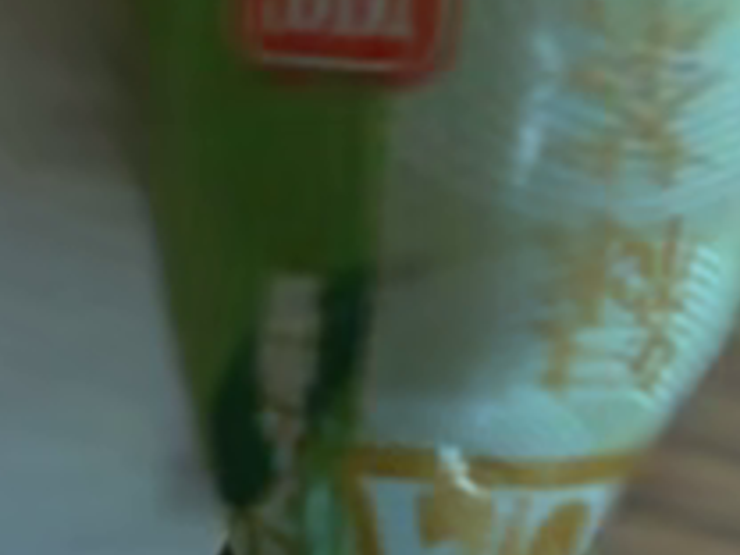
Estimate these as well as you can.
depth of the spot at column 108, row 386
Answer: The z-distance from the camera to the spot at column 108, row 386 is 5.1 inches.
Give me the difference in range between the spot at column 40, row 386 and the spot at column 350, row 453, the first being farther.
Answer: The depth gap between the spot at column 350, row 453 and the farther spot at column 40, row 386 is 2.3 inches.
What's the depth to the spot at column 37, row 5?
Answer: Looking through the camera, the spot at column 37, row 5 is about 4.5 inches away.
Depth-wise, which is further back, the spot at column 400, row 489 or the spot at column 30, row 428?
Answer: In this photo, of the spot at column 400, row 489 and the spot at column 30, row 428, the more distant one is the spot at column 30, row 428.
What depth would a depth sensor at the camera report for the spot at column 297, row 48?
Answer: The spot at column 297, row 48 is at a depth of 3.2 inches.
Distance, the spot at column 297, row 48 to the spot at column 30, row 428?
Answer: The vector from the spot at column 297, row 48 to the spot at column 30, row 428 has a length of 2.6 inches.
